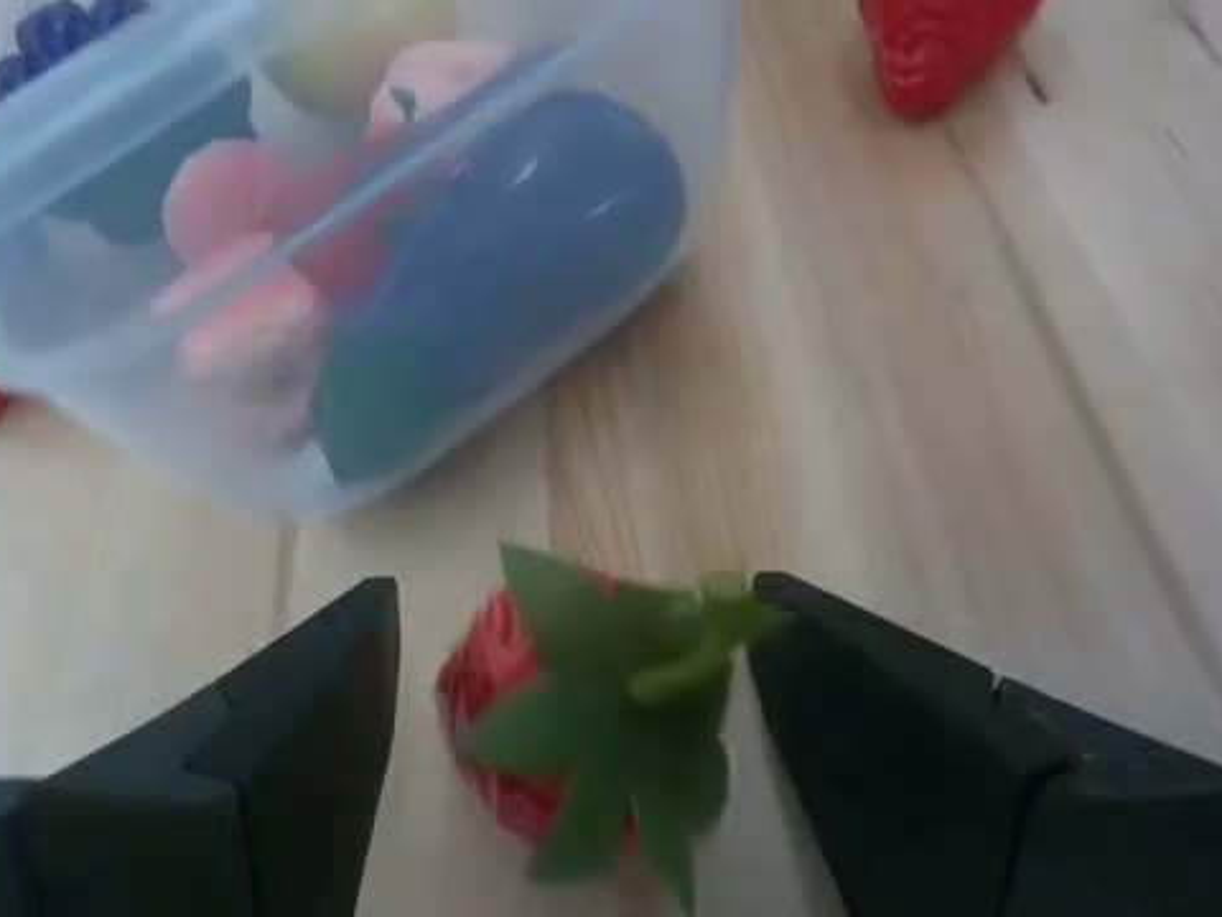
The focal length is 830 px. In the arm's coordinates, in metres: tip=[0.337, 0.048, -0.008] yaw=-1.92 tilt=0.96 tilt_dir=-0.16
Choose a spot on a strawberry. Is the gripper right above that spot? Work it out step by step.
Strawberry: pixel (589, 701)
Where the gripper would land: (580, 605)
Gap right in the picture ≈ 0.003 m
Gap up in the picture ≈ -0.018 m
Picture right, in the arm's axes = (cos(yaw), sin(yaw)) = (cos(-1.92), sin(-1.92)) = (-0.342, -0.940)
Picture up, in the arm's axes = (-sin(yaw), cos(yaw)) = (0.940, -0.342)
Move = gap right × picture right + gap up × picture up = 0.003 × (-0.342, -0.940) + (-0.018) × (0.940, -0.342) = (-0.018, 0.003) m
New position = tip + move = (0.337, 0.048) + (-0.018, 0.003) = (0.319, 0.051) m
Distance to move = √((-0.018)² + 0.003²) = 0.018 m
Lined up (within 0.02 m)? 0.018 < 0.02, so yes
